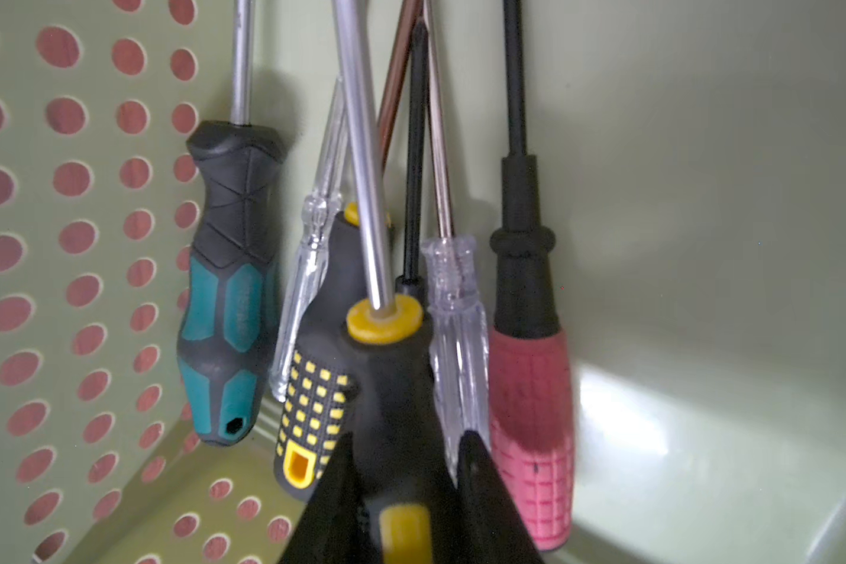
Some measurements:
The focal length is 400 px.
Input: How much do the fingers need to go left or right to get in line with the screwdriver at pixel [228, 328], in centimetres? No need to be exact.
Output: 6 cm left
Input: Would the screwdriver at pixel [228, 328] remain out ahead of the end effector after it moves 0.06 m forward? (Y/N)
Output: N
